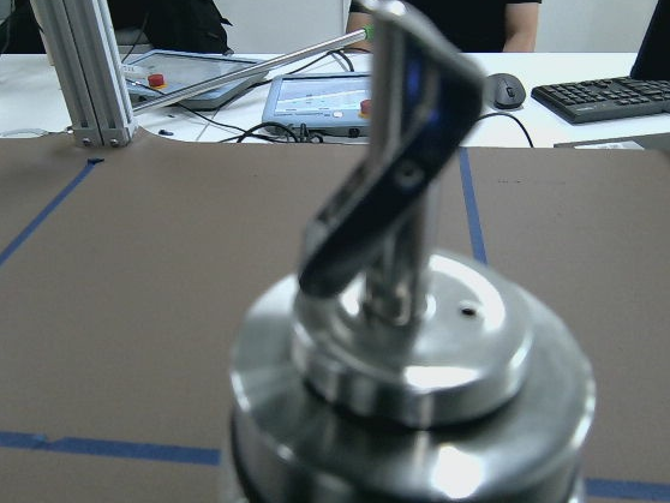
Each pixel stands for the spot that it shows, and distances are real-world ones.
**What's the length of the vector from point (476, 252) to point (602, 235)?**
Best guess: 0.112 metres.

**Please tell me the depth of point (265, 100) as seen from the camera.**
I'd estimate 1.027 metres.

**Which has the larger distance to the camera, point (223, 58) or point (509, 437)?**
Point (223, 58), it's more distant.

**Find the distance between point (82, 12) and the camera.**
Its depth is about 0.541 metres.

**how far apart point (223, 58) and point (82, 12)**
Looks like 0.628 metres.

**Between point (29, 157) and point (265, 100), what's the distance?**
It comes to 0.496 metres.

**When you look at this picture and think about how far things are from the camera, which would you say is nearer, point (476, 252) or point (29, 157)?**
It's point (476, 252).

